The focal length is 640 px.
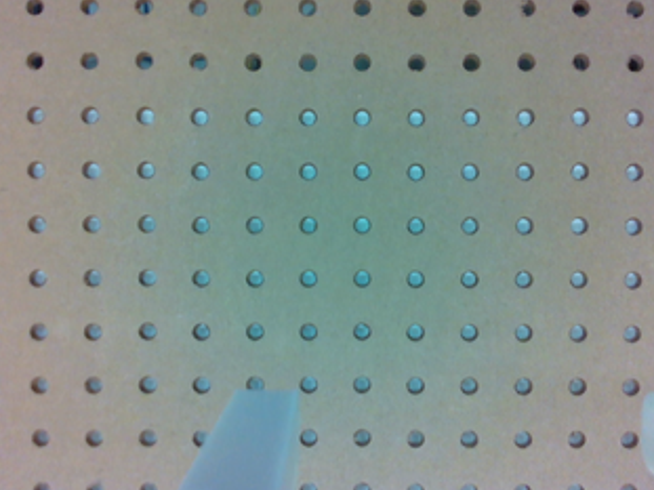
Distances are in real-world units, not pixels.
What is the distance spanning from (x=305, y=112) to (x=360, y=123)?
2.6cm

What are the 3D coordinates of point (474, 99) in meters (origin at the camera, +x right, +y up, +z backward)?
(0.068, 0.067, -0.298)

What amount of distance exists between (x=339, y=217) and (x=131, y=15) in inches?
5.22

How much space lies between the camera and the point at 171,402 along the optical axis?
11.96 inches

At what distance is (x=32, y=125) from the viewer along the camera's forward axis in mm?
300

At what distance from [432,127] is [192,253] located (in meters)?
0.126

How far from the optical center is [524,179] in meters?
0.300

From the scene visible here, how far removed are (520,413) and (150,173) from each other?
0.206 meters

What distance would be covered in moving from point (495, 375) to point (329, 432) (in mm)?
82

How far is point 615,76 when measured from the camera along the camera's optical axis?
297mm

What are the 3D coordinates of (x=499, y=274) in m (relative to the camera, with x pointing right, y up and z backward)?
(0.080, -0.014, -0.301)

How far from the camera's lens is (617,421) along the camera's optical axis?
0.995 ft

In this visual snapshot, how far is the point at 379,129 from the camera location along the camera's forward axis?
11.74 inches

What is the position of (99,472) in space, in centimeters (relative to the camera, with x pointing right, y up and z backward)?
(-10.6, -10.6, -30.5)

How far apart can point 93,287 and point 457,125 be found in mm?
185

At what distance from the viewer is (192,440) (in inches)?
11.99

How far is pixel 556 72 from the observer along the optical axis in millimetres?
297

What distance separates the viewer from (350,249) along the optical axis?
0.300 metres
